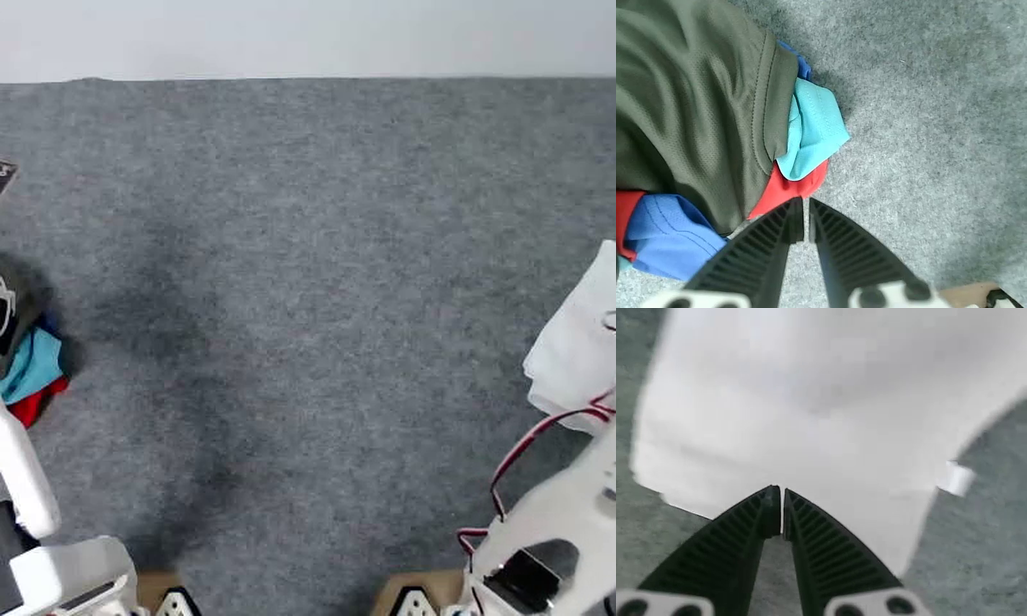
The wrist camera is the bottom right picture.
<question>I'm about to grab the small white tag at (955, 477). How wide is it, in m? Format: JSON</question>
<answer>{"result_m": 0.016}</answer>
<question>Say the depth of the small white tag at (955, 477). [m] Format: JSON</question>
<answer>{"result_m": 0.185}</answer>
